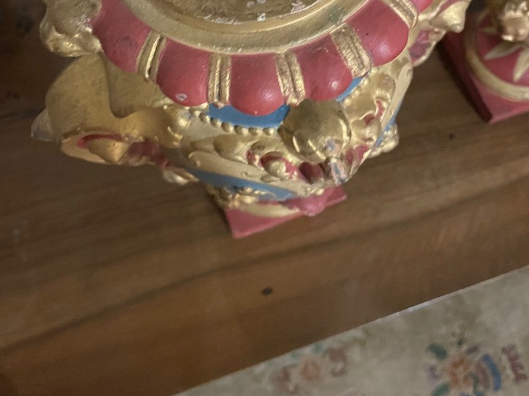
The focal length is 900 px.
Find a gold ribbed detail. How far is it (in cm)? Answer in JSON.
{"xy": [219, 79], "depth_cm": 40.8}
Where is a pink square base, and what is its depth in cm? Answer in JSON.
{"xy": [296, 206], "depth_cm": 60.5}
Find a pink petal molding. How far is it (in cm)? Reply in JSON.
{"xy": [261, 68], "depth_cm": 40.5}
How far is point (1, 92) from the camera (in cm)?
70.1
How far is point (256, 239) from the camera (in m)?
0.65
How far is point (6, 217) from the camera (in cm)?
65.7
